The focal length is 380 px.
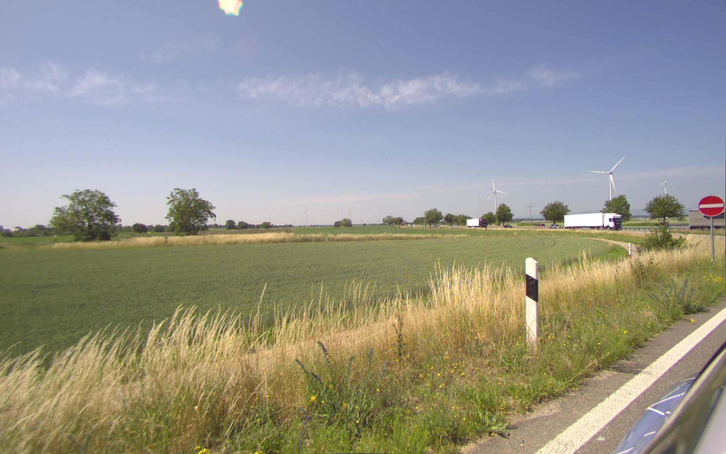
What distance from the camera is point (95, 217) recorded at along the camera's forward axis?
7840 cm

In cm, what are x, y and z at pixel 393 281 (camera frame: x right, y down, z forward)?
(185, 299, 1980)

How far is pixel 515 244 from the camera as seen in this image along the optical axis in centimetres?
4470

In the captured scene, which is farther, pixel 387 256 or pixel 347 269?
pixel 387 256

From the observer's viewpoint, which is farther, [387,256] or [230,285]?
[387,256]

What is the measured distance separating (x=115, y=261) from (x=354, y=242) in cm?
2786

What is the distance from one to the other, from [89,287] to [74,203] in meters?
72.3

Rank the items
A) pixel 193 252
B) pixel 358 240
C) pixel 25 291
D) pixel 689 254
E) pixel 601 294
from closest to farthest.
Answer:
pixel 601 294 → pixel 689 254 → pixel 25 291 → pixel 193 252 → pixel 358 240

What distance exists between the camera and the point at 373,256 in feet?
113

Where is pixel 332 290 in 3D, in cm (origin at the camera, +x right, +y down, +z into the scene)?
(-121, 311, 1786)

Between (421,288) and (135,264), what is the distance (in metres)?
24.5

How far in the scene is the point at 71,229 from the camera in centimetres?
7373

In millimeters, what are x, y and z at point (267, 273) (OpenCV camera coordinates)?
(-5775, 3120, 23857)

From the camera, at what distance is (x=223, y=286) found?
19.8 meters

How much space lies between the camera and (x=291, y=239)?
2307 inches

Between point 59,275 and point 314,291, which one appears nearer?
point 314,291

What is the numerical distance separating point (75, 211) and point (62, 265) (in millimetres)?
53619

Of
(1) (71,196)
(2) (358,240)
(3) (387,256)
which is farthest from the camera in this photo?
(1) (71,196)

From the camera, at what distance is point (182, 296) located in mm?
17375

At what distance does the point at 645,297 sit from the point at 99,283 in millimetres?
24911

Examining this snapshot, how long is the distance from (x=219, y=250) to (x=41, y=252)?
23.6 metres

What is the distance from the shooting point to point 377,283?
20.1 meters

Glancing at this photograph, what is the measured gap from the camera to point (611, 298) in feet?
26.6
